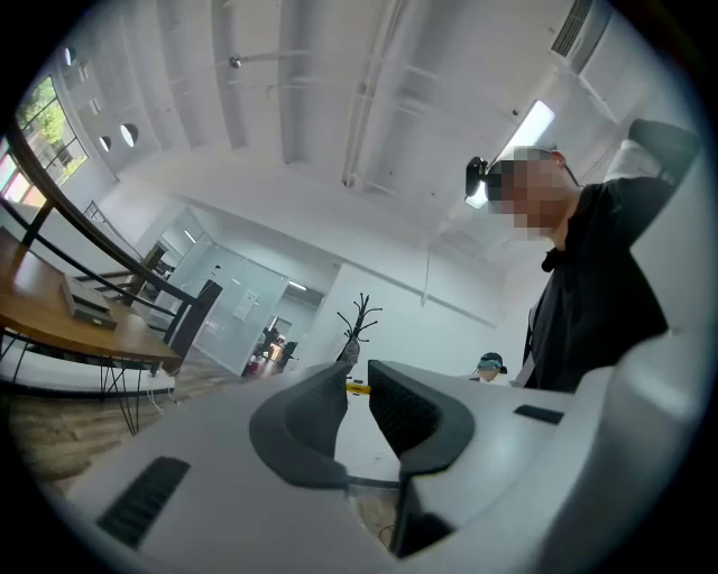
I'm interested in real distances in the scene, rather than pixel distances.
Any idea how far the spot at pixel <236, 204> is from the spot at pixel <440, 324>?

3.16 meters

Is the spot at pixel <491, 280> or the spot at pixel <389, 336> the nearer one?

the spot at pixel <389, 336>

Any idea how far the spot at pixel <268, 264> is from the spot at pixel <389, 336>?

3.38 meters

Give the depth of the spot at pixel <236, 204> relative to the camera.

1.96 meters

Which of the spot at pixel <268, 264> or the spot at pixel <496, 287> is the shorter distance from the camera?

the spot at pixel <496, 287>

